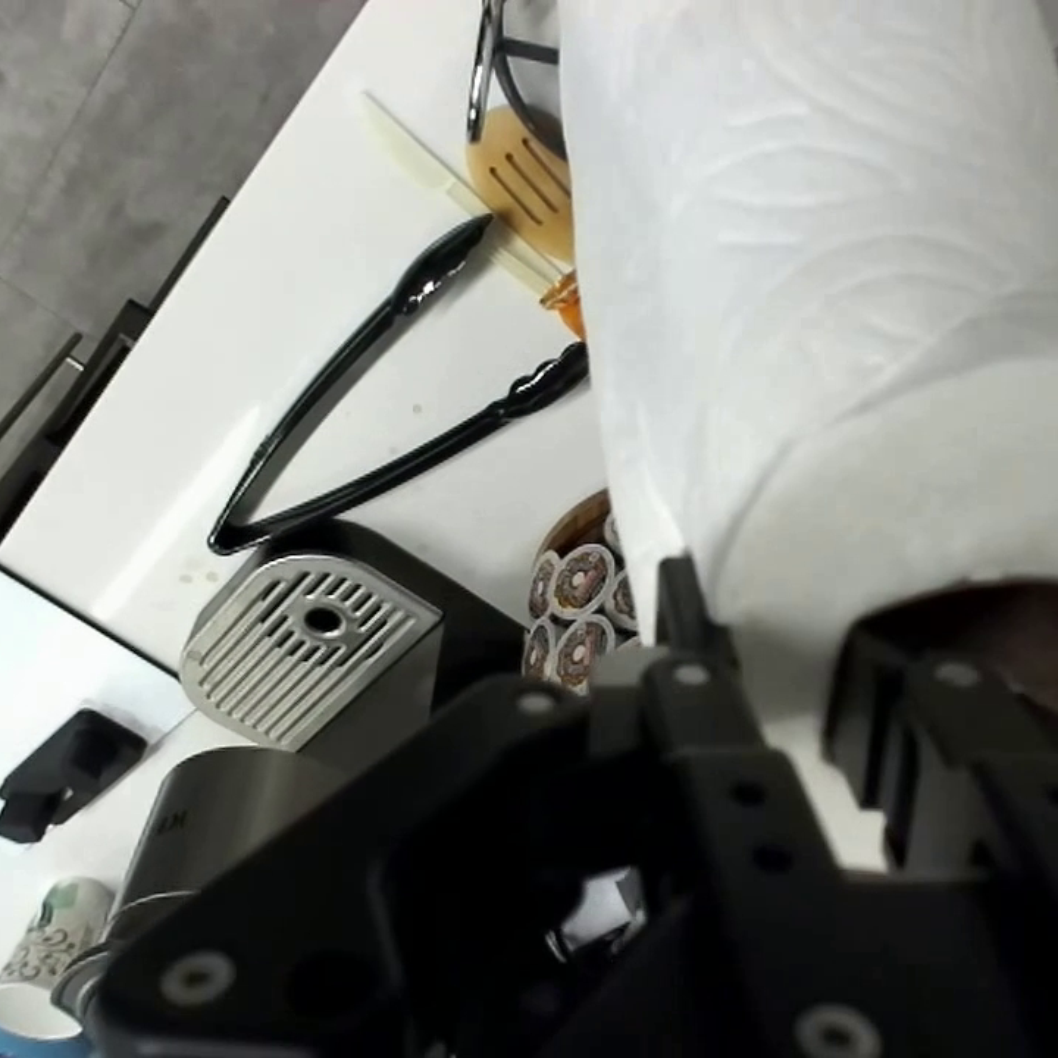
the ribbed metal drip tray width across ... 120mm
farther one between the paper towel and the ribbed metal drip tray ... the ribbed metal drip tray
